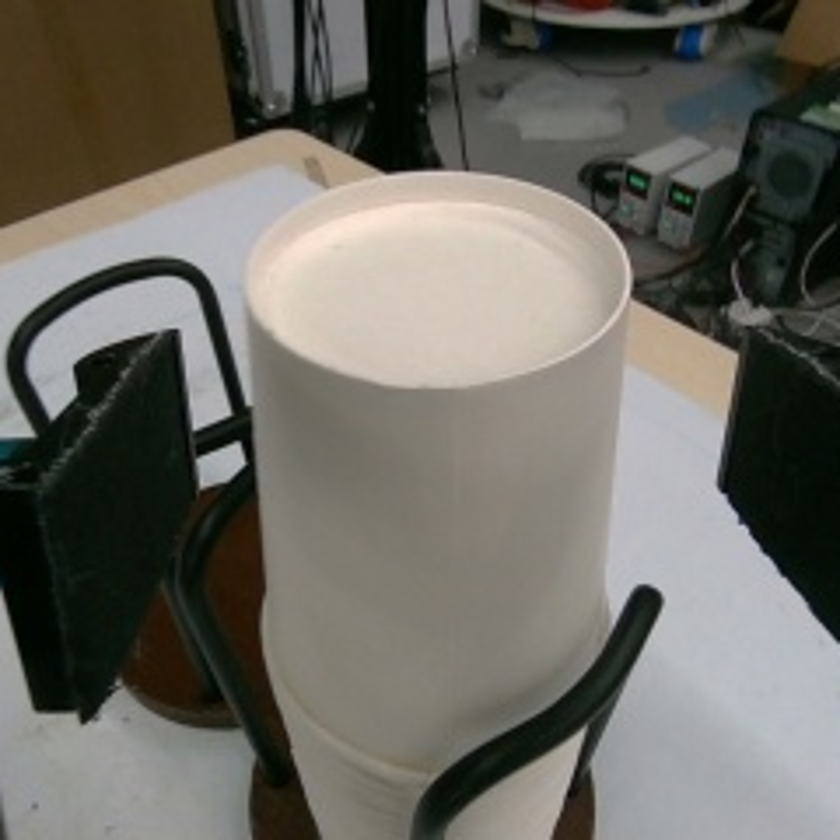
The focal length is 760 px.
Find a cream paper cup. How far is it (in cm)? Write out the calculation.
Location: (442, 278)
Endpoints: (260, 474), (610, 474)
Size in pixels = 610 - 260 = 350 px
Actual size: about 5.4 cm
Distance = focal length * actual size / size in pixels = 760 * 5.4 / 350 = 11.7 cm
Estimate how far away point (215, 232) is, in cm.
51.6
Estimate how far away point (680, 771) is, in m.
0.249
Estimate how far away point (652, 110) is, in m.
2.297
